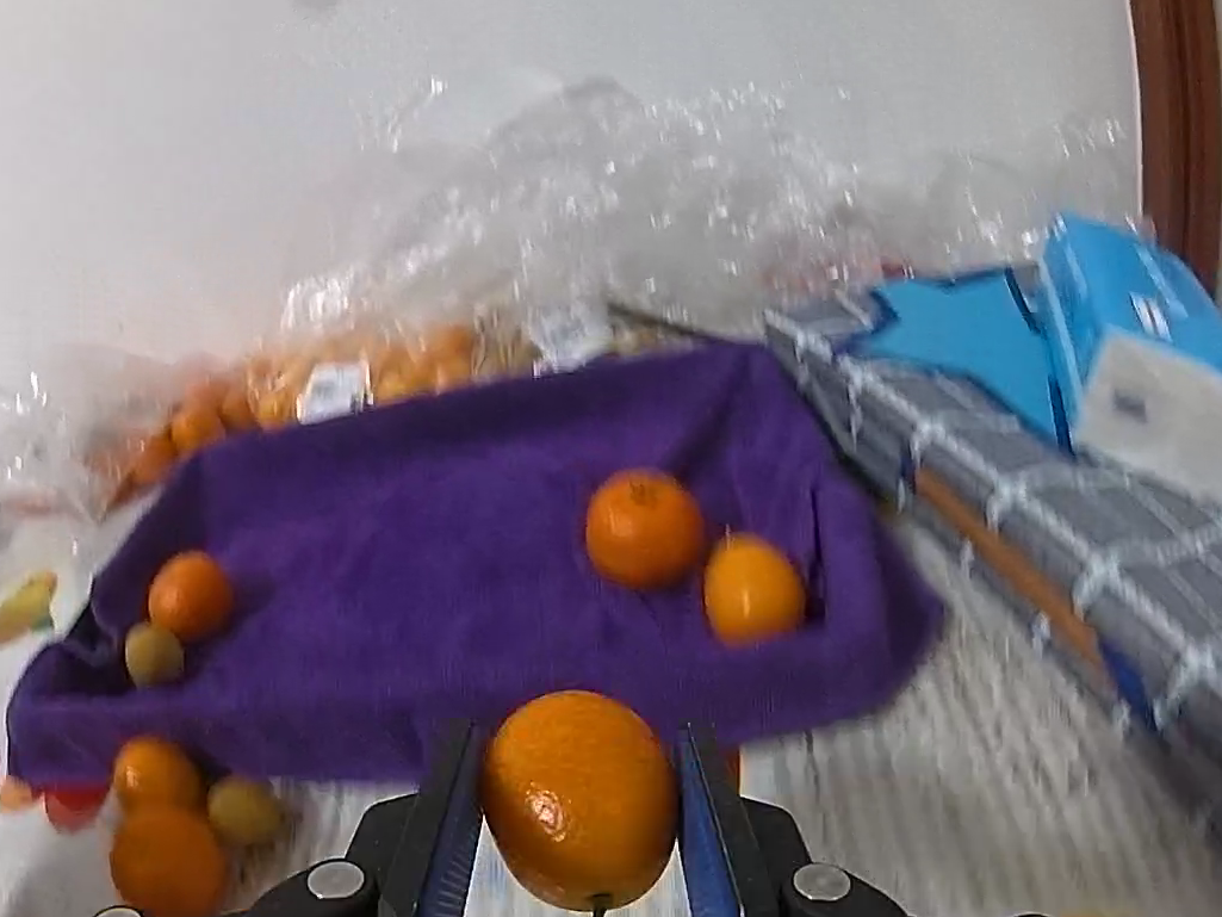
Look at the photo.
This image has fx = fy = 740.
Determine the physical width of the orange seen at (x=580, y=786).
approximately 3 cm
